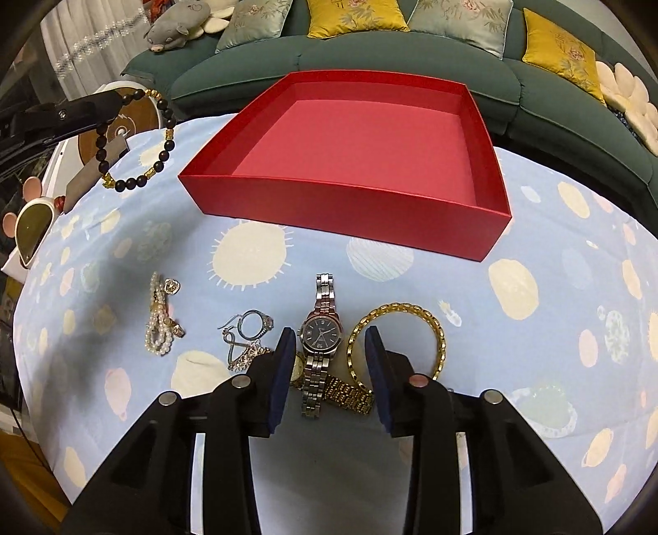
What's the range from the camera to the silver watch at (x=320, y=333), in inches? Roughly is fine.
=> about 5 inches
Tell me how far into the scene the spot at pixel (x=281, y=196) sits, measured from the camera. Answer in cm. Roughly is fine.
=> about 16 centimetres
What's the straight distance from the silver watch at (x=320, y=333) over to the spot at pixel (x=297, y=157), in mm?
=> about 183 millimetres
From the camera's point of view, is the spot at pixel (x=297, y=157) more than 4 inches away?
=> yes
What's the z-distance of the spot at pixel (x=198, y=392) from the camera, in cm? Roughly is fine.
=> about 13 centimetres
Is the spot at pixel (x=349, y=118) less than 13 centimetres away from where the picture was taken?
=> no
